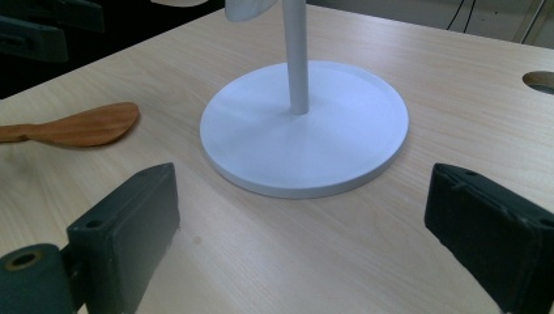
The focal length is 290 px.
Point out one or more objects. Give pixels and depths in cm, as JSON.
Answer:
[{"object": "spatula", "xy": [79, 124], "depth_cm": 32.6}]

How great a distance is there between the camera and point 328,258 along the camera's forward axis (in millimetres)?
191

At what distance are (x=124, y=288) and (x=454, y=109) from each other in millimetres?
320

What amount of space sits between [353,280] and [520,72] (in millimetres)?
322

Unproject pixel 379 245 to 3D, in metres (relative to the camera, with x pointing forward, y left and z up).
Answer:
(0.194, -0.070, -0.061)

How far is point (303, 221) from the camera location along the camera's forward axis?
0.213 m

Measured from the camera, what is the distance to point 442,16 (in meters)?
1.215

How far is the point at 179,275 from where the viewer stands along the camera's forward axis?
19.3 centimetres

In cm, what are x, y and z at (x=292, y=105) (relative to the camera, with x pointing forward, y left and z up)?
(28.6, -1.5, 5.1)

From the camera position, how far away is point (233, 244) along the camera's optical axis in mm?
206

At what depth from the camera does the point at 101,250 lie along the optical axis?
2.30 inches

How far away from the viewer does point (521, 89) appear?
299mm

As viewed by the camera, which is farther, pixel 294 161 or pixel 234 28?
pixel 234 28

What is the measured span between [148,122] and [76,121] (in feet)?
0.290

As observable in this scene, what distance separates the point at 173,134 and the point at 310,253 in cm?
19.7

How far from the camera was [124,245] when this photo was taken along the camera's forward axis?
0.206ft

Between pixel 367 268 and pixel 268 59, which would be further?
pixel 268 59

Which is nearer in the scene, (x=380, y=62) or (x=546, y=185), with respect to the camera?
(x=546, y=185)
